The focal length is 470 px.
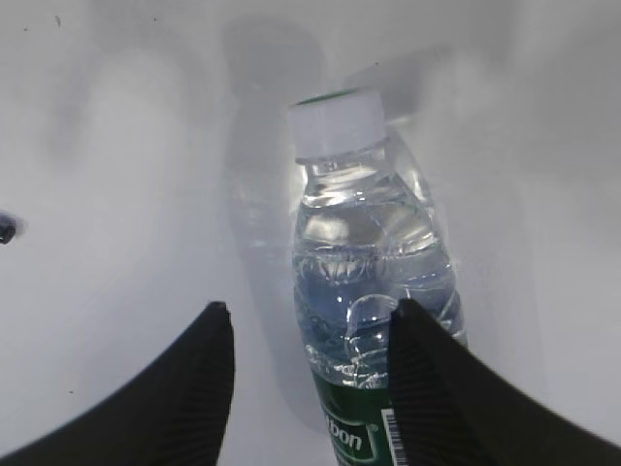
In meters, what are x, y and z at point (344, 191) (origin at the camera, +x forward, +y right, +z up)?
(0.157, 0.011, 0.008)

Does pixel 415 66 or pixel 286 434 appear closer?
pixel 415 66

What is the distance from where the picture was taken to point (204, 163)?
0.653 ft

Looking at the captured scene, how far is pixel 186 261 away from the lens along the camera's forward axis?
0.213 m

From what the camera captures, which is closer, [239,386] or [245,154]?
[245,154]

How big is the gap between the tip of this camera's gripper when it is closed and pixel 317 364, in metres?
0.063

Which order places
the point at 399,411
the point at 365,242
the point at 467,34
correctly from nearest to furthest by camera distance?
the point at 399,411 → the point at 365,242 → the point at 467,34

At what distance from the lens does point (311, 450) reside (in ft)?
0.798

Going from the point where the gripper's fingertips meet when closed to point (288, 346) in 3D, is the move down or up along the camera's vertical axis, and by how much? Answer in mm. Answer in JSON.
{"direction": "down", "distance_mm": 36}

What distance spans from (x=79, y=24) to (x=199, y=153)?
2.57 inches

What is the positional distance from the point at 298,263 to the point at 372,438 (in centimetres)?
6.7

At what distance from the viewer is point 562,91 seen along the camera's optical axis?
0.604 feet

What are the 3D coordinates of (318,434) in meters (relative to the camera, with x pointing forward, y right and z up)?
(0.240, 0.003, -0.110)

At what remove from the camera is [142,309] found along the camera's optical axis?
222mm

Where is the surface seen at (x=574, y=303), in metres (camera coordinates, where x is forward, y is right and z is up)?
(0.212, 0.116, -0.039)

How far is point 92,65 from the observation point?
188mm

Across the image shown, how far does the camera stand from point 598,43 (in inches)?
7.01

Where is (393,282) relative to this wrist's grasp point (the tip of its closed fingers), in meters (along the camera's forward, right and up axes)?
(0.036, 0.028, 0.003)

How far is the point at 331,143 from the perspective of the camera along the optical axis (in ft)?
0.503

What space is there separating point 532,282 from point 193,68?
16.8 centimetres

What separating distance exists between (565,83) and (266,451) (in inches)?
8.57

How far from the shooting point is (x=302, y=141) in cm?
16.0

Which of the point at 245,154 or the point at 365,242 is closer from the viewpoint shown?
the point at 365,242

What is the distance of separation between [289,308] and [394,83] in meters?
0.109

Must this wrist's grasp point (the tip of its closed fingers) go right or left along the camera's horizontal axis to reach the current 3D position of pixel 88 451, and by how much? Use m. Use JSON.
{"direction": "left", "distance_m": 0.028}

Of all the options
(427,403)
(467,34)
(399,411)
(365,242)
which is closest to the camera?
(427,403)

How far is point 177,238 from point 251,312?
4.8cm
